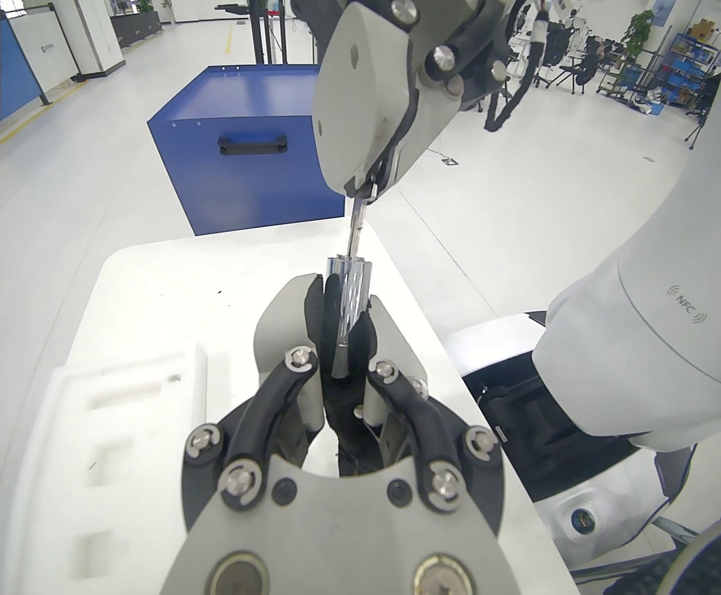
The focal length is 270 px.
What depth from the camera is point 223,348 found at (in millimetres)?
434

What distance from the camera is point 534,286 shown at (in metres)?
1.46

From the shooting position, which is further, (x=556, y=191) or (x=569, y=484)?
(x=556, y=191)

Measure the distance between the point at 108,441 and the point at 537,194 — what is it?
2.77 metres

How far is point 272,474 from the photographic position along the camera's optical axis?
0.06m

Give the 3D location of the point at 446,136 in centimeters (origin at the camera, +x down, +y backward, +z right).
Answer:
(-174.0, -276.7, 107.3)

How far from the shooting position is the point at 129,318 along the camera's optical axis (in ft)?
1.52

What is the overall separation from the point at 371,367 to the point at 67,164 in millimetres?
3228

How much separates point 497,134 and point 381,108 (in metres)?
3.80

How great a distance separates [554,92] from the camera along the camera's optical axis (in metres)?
4.44

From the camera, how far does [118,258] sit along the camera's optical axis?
1.836 feet

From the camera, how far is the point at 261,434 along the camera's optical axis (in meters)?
0.07

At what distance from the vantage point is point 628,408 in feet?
0.88

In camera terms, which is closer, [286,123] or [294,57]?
[286,123]

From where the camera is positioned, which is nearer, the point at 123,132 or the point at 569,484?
the point at 569,484

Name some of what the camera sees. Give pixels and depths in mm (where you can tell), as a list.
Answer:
- keyhole (351, 258)
- lock (348, 288): 117 mm
- key (355, 225)

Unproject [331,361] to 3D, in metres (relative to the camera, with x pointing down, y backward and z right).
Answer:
(0.024, -0.112, -0.006)

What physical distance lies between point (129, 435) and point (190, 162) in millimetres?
539
